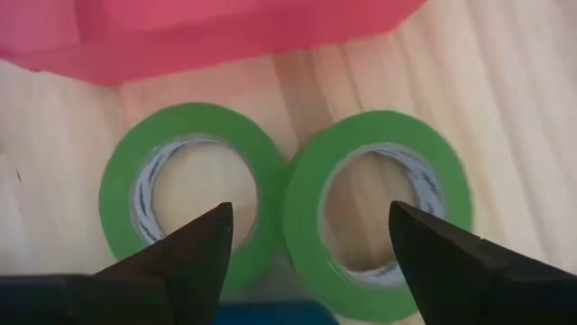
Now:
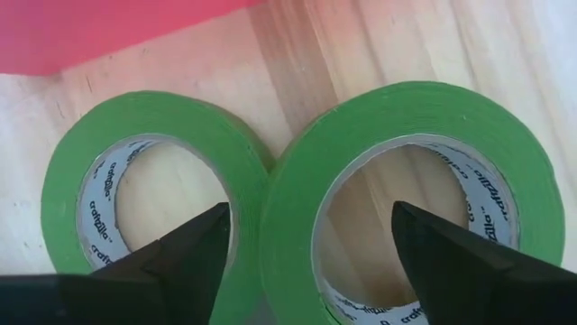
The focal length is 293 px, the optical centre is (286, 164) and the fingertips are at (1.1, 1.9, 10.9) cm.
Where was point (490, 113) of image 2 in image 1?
[429, 133]
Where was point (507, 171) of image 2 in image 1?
[440, 171]
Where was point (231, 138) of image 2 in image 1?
[261, 139]
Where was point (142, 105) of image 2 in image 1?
[195, 112]
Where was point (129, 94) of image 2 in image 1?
[184, 104]
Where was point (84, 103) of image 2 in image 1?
[135, 110]
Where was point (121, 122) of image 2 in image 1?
[177, 124]
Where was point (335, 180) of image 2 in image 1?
[334, 171]
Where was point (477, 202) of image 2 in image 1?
[423, 196]
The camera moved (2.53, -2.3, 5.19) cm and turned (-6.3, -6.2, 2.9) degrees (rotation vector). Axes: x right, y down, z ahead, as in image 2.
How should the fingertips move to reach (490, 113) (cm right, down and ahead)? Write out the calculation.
Same point in image 1: (429, 133)
Lens distortion: small
With the camera's turn undone = (429, 133) rotated by (6.3, 6.2, -2.9) degrees = (471, 88)
Parallax in y = 88 - 113 = -25 px
Pixels from centre = 88 - 164 = -76 px
Depth = (focal length * move down - pixels from centre * move ahead) / parallax = (293 * (-2.3) - (-76) * 5.19) / (-25) = (-673.9 - (-394.44)) / (-25) = -279.46 / (-25) = 11.2 cm
Right of the camera = (x - centre x) * depth / focal length = (490 - 286) * 11.2 / 293 = 7.8 cm
Down from the camera = (y - centre y) * depth / focal length = (113 - 164) * 11.2 / 293 = -1.9 cm
From the fingertips = (right, down, depth) - fingertips = (7.8, -1.9, 11.2) - (1.1, 1.9, 10.9) = (6.7, -3.8, 0.3) cm
Would the fingertips close on that exact spot? no
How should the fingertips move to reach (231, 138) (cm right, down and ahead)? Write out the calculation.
Same point in image 1: (261, 139)
Lens distortion: small
With the camera's turn undone = (261, 139) rotated by (6.3, 6.2, -2.9) degrees = (291, 107)
Parallax in x = 291 - 231 = 60 px
Pixels from centre = 291 - 286 = 5 px
Depth = (focal length * move right - pixels from centre * move ahead) / parallax = (293 * 2.53 - 5 * 5.19) / 60 = (741.29 - 25.95) / 60 = 715.34 / 60 = 11.9 cm
Right of the camera = (x - centre x) * depth / focal length = (231 - 286) * 11.9 / 293 = -2.2 cm
Down from the camera = (y - centre y) * depth / focal length = (138 - 164) * 11.9 / 293 = -1.1 cm
From the fingertips = (right, down, depth) - fingertips = (-2.2, -1.1, 11.9) - (1.1, 1.9, 10.9) = (-3.3, -3.0, 1.0) cm
Would the fingertips close on that exact spot? no
